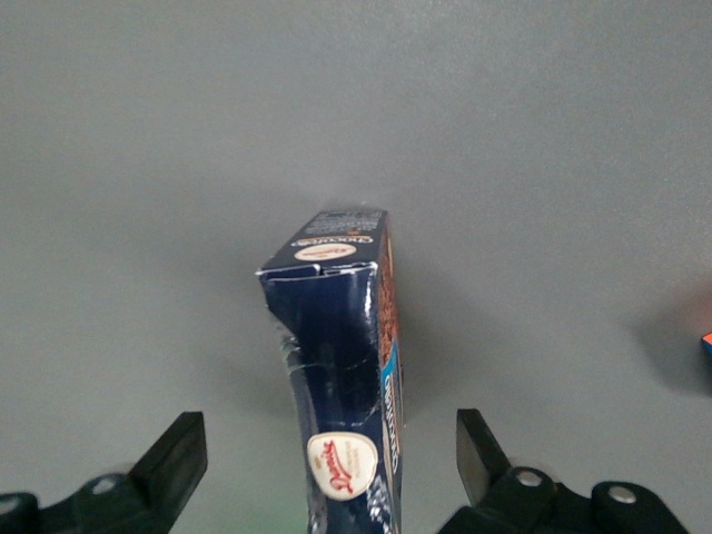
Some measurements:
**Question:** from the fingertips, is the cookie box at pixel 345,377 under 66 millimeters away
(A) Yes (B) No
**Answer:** A

